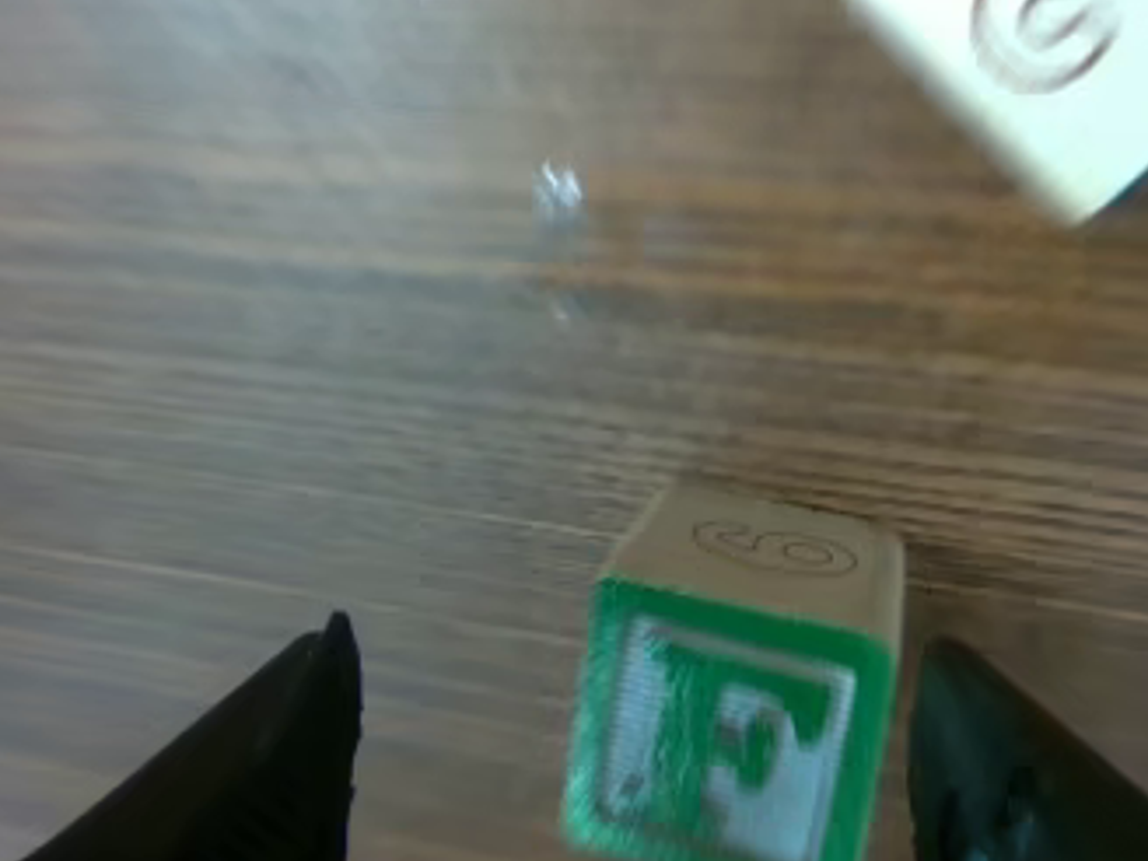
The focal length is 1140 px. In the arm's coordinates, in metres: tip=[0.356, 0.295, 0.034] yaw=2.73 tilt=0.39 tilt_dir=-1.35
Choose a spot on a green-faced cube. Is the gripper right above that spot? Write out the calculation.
Green-faced cube: at (733, 712)
Going straight down, the gripper lands at: (669, 619)
Offset right in the picture ≈ 0.006 m
Offset up in the picture ≈ -0.008 m
Picture right, in the arm's axes = (cos(yaw), sin(yaw)) = (cos(2.73), sin(2.73)) = (-0.916, 0.400)
Picture up, in the arm's axes = (-sin(yaw), cos(yaw)) = (-0.400, -0.916)
Move = offset right × picture right + offset up × picture up = 0.006 × (-0.916, 0.400) + (-0.008) × (-0.400, -0.916) = (-0.002, 0.010) m
Goal = tip + move = (0.356, 0.295) + (-0.002, 0.010) = (0.354, 0.305) m
Distance to move = √((-0.002)² + 0.010²) = 0.010 m
Lined up (within 0.02 m)? 0.010 < 0.02, so yes
